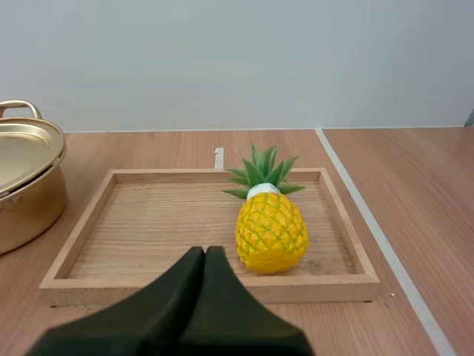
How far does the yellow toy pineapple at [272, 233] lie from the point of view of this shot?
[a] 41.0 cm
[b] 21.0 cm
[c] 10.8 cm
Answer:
b
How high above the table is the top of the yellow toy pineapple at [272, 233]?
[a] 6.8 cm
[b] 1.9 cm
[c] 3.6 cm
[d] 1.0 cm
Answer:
a
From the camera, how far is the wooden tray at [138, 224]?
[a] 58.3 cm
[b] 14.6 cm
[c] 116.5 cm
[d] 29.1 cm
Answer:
d
